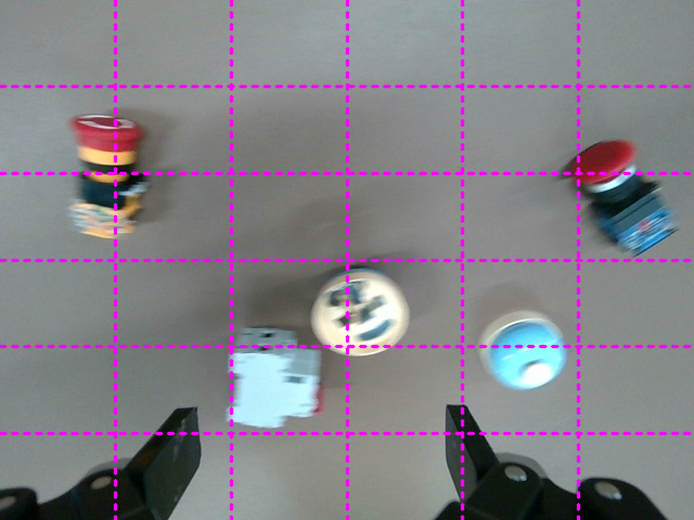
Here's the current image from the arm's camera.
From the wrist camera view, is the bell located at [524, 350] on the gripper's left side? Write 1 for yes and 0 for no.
0
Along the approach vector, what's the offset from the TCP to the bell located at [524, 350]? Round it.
about 16 centimeters
